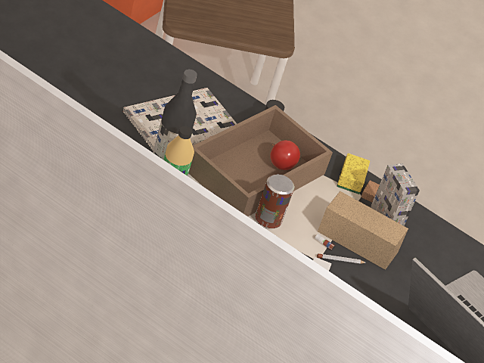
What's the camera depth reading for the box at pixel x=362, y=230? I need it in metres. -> 3.41
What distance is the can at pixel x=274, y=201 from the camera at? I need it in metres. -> 3.39
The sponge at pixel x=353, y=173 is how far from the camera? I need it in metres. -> 3.60
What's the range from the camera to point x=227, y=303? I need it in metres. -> 2.96
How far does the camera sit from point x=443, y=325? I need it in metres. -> 3.26
